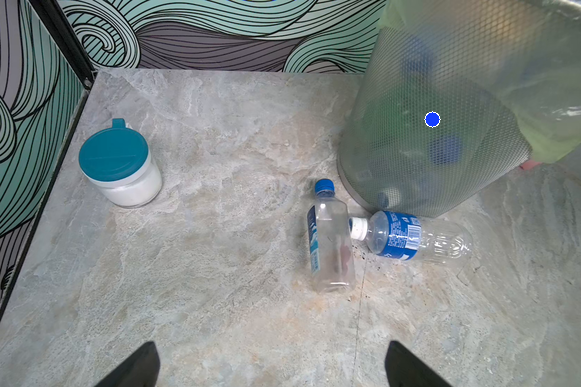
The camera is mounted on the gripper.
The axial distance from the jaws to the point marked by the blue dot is 201 millimetres.
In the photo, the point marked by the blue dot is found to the right of the gripper.
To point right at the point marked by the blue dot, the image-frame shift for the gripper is up.
